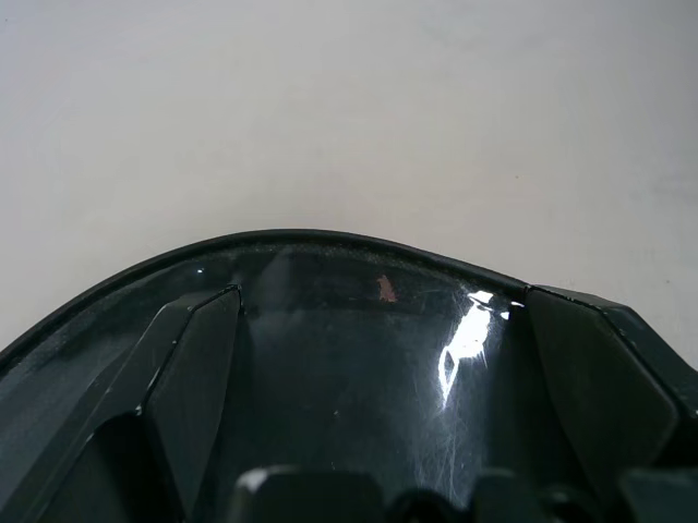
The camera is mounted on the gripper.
Operator: what depth is the point at 533,354 at
Report lengths in centimetres.
Robot: About 9.5 cm
Operator: what is distance of the point at 206,331 to the camera
Report lengths in centimetres.
Robot: About 7.7 cm
Operator: Which is the far one, the point at 397,460 or the point at 310,202?
Robot: The point at 310,202
Operator: What distance is the point at 183,369 from the camera at in centimetres?
Robot: About 6.6 cm
Operator: From the camera, how far is the point at 402,256 in centimetres?
Robot: About 10.9 cm
Operator: What is the distance between the point at 310,202 and the point at 183,369, measured point to point in centimetres?
Robot: About 7.4 cm
